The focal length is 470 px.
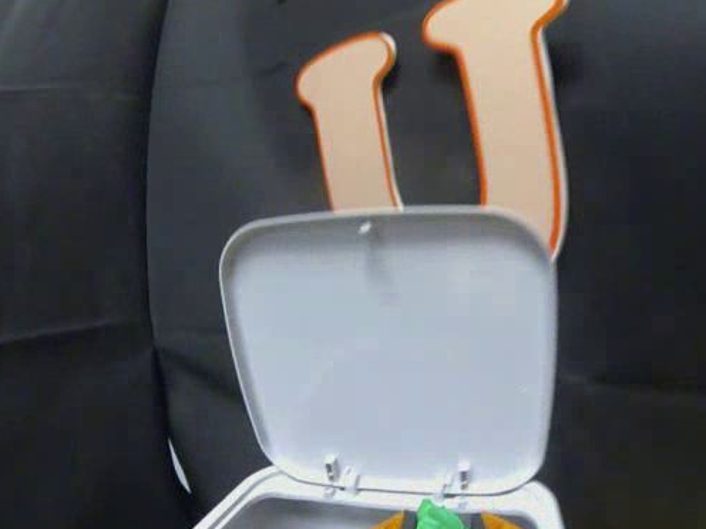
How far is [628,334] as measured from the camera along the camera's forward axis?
0.294 m

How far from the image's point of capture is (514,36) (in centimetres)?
29.1

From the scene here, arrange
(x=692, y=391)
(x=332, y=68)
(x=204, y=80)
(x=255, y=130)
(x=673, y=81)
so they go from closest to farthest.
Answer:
(x=673, y=81)
(x=692, y=391)
(x=332, y=68)
(x=255, y=130)
(x=204, y=80)

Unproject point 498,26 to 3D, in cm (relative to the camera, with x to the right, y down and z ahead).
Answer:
(10.3, -21.8, 29.9)

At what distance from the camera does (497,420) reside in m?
0.250

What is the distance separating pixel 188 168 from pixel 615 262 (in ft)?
1.890

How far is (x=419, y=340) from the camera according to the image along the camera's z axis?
25.7cm

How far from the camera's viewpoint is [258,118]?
1.727 feet

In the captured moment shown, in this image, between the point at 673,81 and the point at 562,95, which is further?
the point at 562,95

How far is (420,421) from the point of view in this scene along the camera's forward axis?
0.879ft

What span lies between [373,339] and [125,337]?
1.642ft

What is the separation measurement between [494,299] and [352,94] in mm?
295

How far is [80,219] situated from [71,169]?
0.079m

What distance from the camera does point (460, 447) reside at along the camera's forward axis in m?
0.262

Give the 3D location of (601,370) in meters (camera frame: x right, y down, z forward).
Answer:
(0.198, 0.093, 0.313)

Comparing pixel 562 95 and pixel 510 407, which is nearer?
pixel 510 407

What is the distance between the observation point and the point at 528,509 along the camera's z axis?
0.707 ft

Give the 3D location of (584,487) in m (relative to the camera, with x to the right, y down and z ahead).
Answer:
(0.213, 0.236, 0.336)

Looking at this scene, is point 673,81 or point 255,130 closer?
point 673,81

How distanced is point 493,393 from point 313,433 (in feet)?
0.419

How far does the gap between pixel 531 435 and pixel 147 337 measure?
23.80 inches

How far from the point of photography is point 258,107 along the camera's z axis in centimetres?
52.4

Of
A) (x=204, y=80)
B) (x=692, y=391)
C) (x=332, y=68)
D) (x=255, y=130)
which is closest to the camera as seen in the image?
(x=692, y=391)
